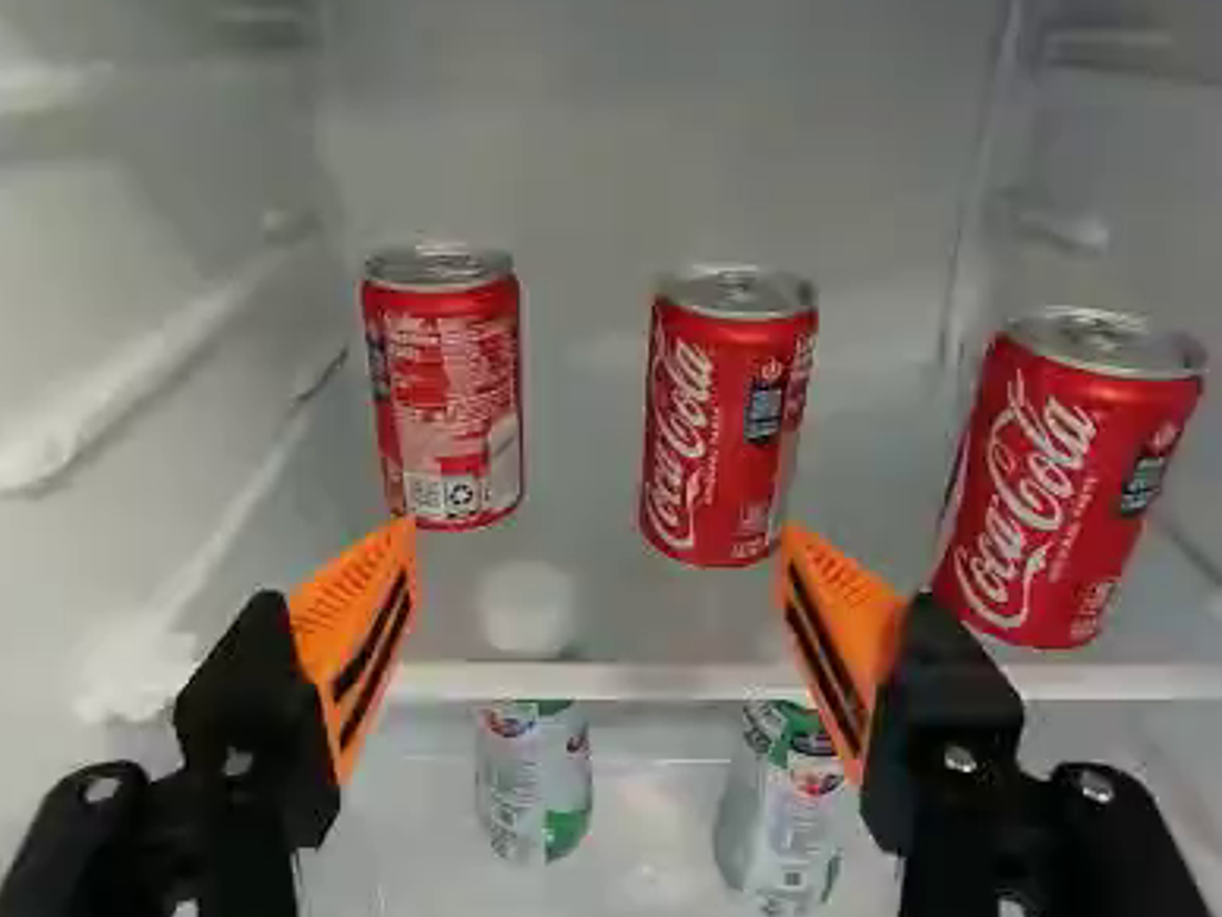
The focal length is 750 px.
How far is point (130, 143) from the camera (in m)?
0.246
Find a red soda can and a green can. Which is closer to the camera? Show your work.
Red soda can: pixel (436, 300), depth: about 25.6 cm
Green can: pixel (536, 776), depth: about 33.5 cm
Comparison: 25.6 < 33.5
Closer to the camera: red soda can
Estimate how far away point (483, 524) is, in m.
0.305
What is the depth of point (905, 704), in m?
0.120
